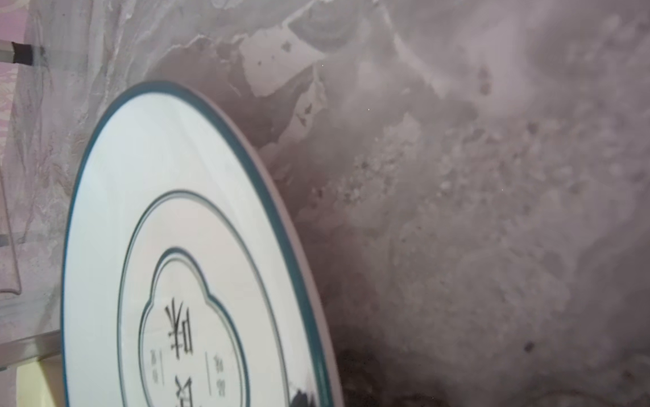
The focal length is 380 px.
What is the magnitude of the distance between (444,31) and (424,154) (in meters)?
0.025

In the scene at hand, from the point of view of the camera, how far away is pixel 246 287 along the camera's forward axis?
0.127 metres

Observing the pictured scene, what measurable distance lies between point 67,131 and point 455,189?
28.4 centimetres

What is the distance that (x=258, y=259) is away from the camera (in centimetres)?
12.0

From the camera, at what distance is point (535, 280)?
74 millimetres

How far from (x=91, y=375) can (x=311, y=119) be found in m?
0.181

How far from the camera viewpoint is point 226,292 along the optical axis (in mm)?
136

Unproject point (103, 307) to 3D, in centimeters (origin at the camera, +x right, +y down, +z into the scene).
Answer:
(-11.0, 4.8, 19.3)

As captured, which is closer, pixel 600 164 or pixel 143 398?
pixel 600 164

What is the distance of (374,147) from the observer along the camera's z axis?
97 millimetres

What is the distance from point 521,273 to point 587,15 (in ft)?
0.148

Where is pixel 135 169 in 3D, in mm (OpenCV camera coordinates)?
(-77, -13, 157)

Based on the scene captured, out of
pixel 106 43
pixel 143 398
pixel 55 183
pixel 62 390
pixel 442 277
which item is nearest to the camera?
pixel 442 277

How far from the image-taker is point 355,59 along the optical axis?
0.099m

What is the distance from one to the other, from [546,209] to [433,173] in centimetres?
2.4

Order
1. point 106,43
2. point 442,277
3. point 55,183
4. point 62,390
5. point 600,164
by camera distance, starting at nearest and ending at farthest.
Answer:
point 600,164 < point 442,277 < point 106,43 < point 62,390 < point 55,183

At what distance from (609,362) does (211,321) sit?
0.120m

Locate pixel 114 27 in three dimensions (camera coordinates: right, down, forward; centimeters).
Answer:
(-11.2, -8.8, 20.2)

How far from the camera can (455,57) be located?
0.081 metres

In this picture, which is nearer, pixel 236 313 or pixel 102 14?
pixel 236 313

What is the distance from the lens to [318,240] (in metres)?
0.112

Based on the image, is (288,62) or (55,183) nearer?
(288,62)

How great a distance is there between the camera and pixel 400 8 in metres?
0.089
